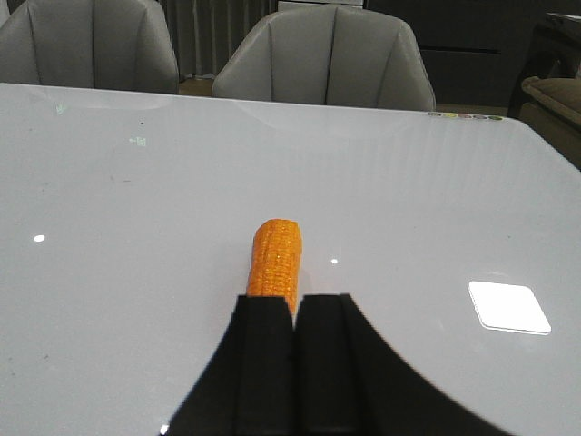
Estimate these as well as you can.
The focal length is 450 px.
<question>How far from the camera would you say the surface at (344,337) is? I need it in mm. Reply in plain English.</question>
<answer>The camera's distance to the surface at (344,337) comes out to 99mm.</answer>
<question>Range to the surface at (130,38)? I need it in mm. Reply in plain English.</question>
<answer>The camera's distance to the surface at (130,38) comes out to 1137mm.</answer>
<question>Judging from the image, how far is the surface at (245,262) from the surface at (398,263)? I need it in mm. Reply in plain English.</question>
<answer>distance from the surface at (245,262) to the surface at (398,263) is roughly 146mm</answer>
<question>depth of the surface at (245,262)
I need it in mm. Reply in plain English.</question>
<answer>The depth of the surface at (245,262) is 419mm.</answer>
